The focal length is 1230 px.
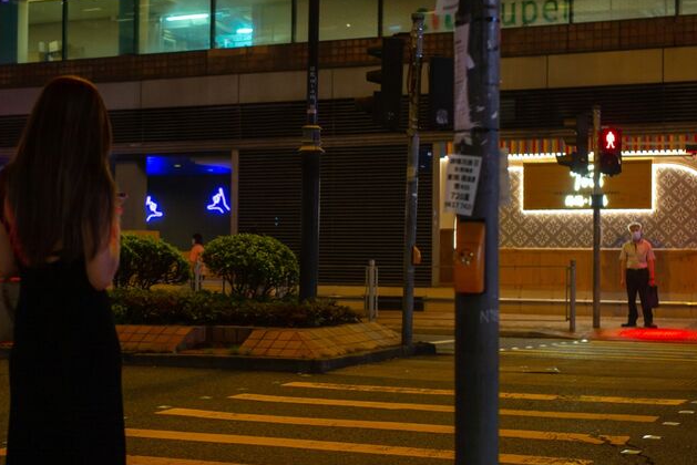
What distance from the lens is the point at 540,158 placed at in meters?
30.8

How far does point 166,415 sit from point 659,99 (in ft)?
65.6

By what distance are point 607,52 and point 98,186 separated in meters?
25.7

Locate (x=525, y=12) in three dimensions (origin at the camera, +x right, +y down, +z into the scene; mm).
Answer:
(4162, -5192, 29625)

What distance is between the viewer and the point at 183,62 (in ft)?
106

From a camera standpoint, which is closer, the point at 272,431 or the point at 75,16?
the point at 272,431

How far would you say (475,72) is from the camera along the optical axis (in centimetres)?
429

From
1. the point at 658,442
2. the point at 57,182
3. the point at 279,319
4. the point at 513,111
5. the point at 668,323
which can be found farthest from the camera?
the point at 513,111

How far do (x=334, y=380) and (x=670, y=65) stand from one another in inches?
662

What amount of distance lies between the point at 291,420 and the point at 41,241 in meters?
6.97

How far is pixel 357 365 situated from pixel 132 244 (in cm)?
471

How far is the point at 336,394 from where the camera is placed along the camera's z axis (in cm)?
1287

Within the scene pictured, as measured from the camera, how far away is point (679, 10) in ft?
93.2

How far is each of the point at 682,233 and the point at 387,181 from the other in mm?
7072

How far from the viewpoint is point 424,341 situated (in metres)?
19.0

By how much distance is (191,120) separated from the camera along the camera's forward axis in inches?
1274

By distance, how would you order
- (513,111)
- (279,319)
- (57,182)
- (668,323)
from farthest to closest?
(513,111) > (668,323) > (279,319) > (57,182)

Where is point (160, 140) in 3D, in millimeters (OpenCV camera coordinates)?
(-5040, -2479, 32714)

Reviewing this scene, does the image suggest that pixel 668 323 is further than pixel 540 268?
No

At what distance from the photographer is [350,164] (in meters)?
31.2

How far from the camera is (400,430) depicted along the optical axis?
1040cm

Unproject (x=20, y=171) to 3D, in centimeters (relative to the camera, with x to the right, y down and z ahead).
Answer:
(-117, -22, 432)

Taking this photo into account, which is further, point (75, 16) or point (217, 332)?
point (75, 16)
